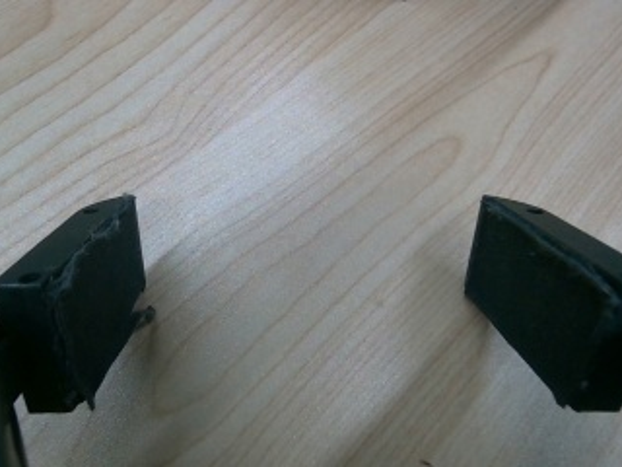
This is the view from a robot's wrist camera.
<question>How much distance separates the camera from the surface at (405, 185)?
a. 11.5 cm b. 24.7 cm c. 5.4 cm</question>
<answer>a. 11.5 cm</answer>
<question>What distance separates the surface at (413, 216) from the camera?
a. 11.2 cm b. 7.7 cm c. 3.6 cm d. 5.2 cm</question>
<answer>a. 11.2 cm</answer>
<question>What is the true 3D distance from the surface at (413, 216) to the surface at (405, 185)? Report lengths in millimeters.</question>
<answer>9 mm</answer>
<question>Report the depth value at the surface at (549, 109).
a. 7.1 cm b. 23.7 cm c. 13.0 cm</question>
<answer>c. 13.0 cm</answer>
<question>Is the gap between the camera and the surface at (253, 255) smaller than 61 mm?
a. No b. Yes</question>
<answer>a. No</answer>
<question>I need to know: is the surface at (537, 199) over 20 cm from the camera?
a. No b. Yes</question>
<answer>a. No</answer>
